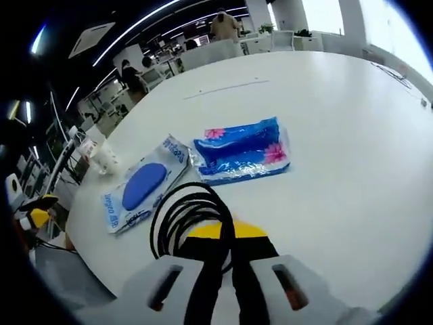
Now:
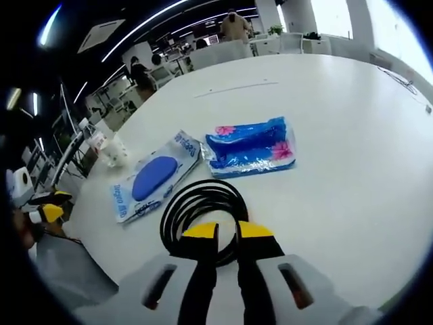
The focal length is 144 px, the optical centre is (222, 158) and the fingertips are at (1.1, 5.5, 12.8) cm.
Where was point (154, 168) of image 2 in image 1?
[143, 175]
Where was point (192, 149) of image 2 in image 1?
[180, 155]
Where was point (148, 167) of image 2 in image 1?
[137, 175]
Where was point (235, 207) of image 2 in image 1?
[224, 216]
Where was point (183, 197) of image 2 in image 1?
[172, 207]
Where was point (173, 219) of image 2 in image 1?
[164, 229]
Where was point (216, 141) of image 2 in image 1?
[205, 145]
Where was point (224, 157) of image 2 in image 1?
[214, 162]
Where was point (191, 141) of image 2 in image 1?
[180, 146]
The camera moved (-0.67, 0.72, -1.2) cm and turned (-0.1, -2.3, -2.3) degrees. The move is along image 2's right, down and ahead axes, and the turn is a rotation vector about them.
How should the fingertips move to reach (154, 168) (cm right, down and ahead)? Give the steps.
In image 1: (143, 175)
Lens distortion: too large to triangulate
Estimated depth ≈ 25.4 cm
Right of the camera ≈ -13.1 cm
Down from the camera ≈ 1.8 cm
From the fingertips = (right, down, depth) − fingertips = (-13.1, 1.8, 25.4) − (1.1, 5.5, 12.8) = (-14.2, -3.7, 12.6) cm
If I closed now, would that point be between the fingertips? no
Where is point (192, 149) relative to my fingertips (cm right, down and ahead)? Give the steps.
In image 1: (180, 155)
Lens distortion: small
With the camera's turn undone = (180, 155) rotated by (0.1, 2.3, 2.3) degrees = (186, 153)
Disparity in x = 186 − 192 = -6 px, too small to triangulate
Estimated depth ≈ 24.1 cm
Right of the camera = (x − centre x) × depth / focal length = (192 − 222) × 24.1 / 144 = -5.0 cm
Down from the camera = (y − centre y) × depth / focal length = (149 − 158) × 24.1 / 144 = -1.5 cm
From the fingertips = (right, down, depth) − fingertips = (-5.0, -1.5, 24.1) − (1.1, 5.5, 12.8) = (-6.1, -7.0, 11.3) cm
If I closed now, would that point be between the fingertips? no
